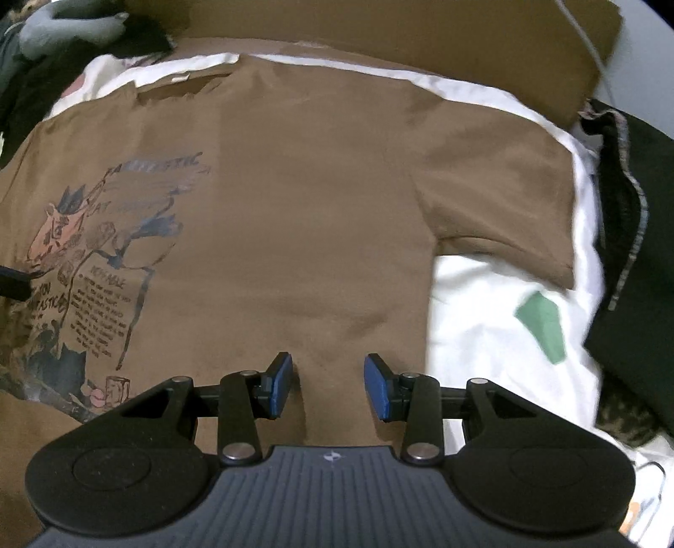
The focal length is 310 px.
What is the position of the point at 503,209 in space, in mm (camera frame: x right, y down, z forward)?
(129, -60, 214)

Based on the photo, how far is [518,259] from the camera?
196 millimetres

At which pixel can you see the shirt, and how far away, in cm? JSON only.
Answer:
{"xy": [321, 235], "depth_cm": 21.2}

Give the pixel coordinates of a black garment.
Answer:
(622, 253)

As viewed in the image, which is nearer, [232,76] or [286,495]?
[286,495]

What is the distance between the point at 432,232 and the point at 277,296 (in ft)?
0.38

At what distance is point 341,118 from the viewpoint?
26.6 cm

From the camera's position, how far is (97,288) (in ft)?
0.63

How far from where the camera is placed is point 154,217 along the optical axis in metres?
0.22

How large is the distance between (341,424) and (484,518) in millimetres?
137

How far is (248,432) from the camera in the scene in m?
0.06

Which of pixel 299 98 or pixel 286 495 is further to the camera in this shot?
pixel 299 98

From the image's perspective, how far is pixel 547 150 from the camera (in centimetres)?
24.0

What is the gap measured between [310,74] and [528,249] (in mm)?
292

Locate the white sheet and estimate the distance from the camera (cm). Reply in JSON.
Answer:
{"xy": [484, 321], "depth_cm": 19.3}

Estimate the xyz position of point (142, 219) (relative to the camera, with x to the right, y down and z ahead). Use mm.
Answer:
(-157, -55, 215)

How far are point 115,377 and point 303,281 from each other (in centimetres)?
14.7

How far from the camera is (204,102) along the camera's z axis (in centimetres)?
28.0

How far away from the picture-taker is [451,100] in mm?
284

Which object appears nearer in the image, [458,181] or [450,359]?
[450,359]
